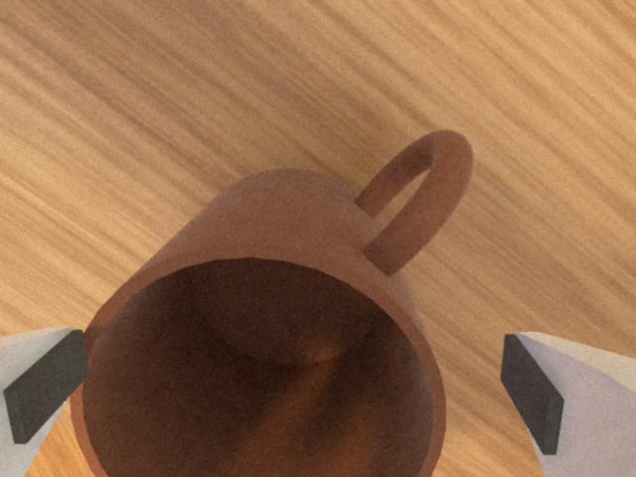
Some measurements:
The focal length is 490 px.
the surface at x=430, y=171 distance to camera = 5 in
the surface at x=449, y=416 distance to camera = 9 in
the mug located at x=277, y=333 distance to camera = 8 in
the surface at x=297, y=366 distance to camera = 8 in
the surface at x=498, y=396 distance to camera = 8 in
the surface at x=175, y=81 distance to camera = 7 in
